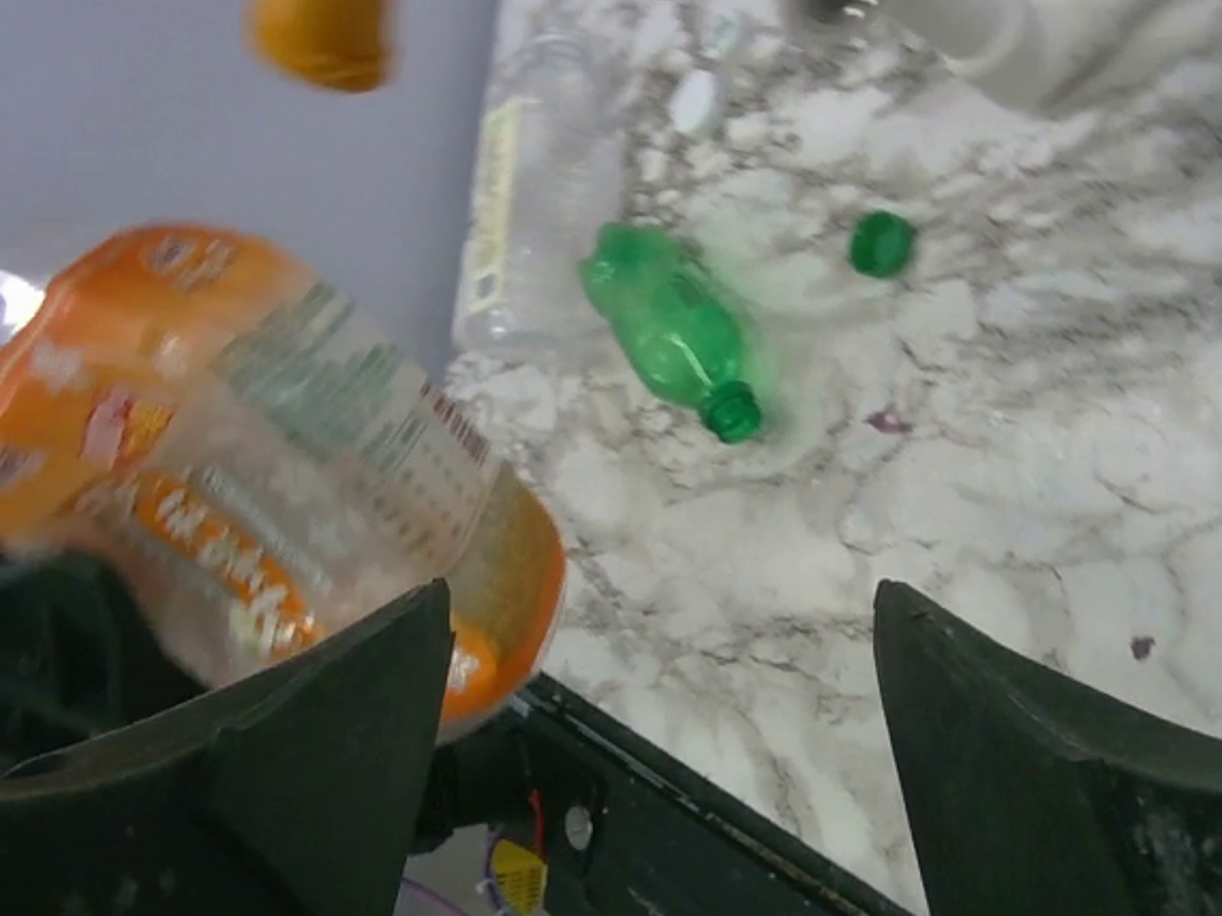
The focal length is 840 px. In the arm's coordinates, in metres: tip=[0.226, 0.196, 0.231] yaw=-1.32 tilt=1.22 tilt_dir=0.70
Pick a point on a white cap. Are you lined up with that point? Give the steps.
White cap: at (700, 93)
Where the gripper would land, going straight down: (1176, 599)
Gap right in the image ≈ -0.237 m
Gap up in the image ≈ 0.312 m
Image right, in the arm's axes = (cos(yaw), sin(yaw)) = (cos(-1.32), sin(-1.32)) = (0.248, -0.969)
Image up, in the arm's axes = (-sin(yaw), cos(yaw)) = (0.969, 0.248)
Move = gap right × image right + gap up × image up = -0.237 × (0.248, -0.969) + 0.312 × (0.969, 0.248) = (0.244, 0.307) m
New position = tip + move = (0.226, 0.196) + (0.244, 0.307) = (0.470, 0.503) m
Distance to move = √(0.244² + 0.307²) = 0.392 m
Lined up (within 0.02 m)? 0.392 ≥ 0.02, so no
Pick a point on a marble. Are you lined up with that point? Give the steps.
Marble: at (1086, 429)
Where the gripper would land, going straight down: (1176, 599)
Gap right in the image ≈ -0.027 m
Gap up in the image ≈ 0.066 m
Image right, in the arm's axes = (cos(yaw), sin(yaw)) = (cos(-1.32), sin(-1.32)) = (0.248, -0.969)
Image up, in the arm's axes = (-sin(yaw), cos(yaw)) = (0.969, 0.248)
Move = gap right × image right + gap up × image up = -0.027 × (0.248, -0.969) + 0.066 × (0.969, 0.248) = (0.057, 0.043) m
New position = tip + move = (0.226, 0.196) + (0.057, 0.043) = (0.283, 0.239) m
Distance to move = √(0.057² + 0.043²) = 0.071 m
Lined up (within 0.02 m)? 0.071 ≥ 0.02, so no
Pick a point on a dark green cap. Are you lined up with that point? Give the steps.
Dark green cap: at (882, 240)
Where the gripper would land, going straight down: (1176, 599)
Gap right in the image ≈ -0.109 m
Gap up in the image ≈ 0.168 m
Image right, in the arm's axes = (cos(yaw), sin(yaw)) = (cos(-1.32), sin(-1.32)) = (0.248, -0.969)
Image up, in the arm's axes = (-sin(yaw), cos(yaw)) = (0.969, 0.248)
Move = gap right × image right + gap up × image up = -0.109 × (0.248, -0.969) + 0.168 × (0.969, 0.248) = (0.136, 0.147) m
New position = tip + move = (0.226, 0.196) + (0.136, 0.147) = (0.362, 0.343) m
Distance to move = √(0.136² + 0.147²) = 0.200 m
Lined up (within 0.02 m)? 0.200 ≥ 0.02, so no
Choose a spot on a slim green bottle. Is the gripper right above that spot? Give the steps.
Slim green bottle: at (681, 339)
Where the gripper would land, going straight down: (1176, 599)
Gap right in the image ≈ -0.211 m
Gap up in the image ≈ 0.141 m
Image right, in the arm's axes = (cos(yaw), sin(yaw)) = (cos(-1.32), sin(-1.32)) = (0.248, -0.969)
Image up, in the arm's axes = (-sin(yaw), cos(yaw)) = (0.969, 0.248)
Move = gap right × image right + gap up × image up = -0.211 × (0.248, -0.969) + 0.141 × (0.969, 0.248) = (0.084, 0.239) m
New position = tip + move = (0.226, 0.196) + (0.084, 0.239) = (0.310, 0.435) m
Distance to move = √(0.084² + 0.239²) = 0.253 m
Lined up (within 0.02 m)? 0.253 ≥ 0.02, so no
